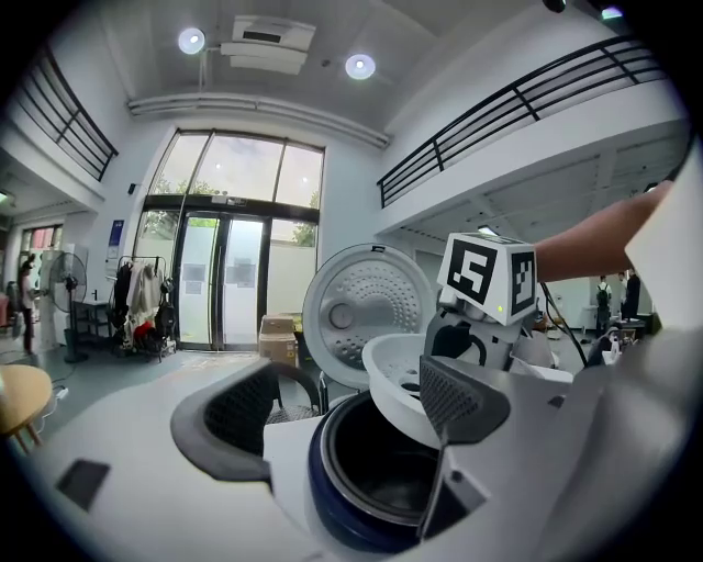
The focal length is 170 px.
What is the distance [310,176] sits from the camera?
3.788 m

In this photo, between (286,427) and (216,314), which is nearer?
(286,427)

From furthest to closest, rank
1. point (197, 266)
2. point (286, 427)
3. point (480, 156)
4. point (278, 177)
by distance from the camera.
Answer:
1. point (278, 177)
2. point (197, 266)
3. point (480, 156)
4. point (286, 427)

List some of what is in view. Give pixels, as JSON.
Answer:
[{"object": "inner pot", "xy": [387, 473]}]

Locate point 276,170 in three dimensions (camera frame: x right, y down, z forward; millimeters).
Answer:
(-1786, -2595, 3420)

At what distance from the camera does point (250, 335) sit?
9.952ft

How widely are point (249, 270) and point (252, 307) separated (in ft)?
2.507

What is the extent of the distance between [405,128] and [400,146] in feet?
1.692

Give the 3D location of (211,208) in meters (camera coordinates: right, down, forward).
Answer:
(-2.904, -1.474, 2.744)

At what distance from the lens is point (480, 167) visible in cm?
170.4

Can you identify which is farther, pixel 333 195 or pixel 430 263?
pixel 430 263

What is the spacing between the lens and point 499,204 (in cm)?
253.6

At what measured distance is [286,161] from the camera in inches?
139.03

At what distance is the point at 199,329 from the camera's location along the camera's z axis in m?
2.569

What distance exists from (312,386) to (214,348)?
117.73 inches

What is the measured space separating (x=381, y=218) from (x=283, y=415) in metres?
3.934

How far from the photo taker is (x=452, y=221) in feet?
11.708

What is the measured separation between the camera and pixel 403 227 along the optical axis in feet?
14.344
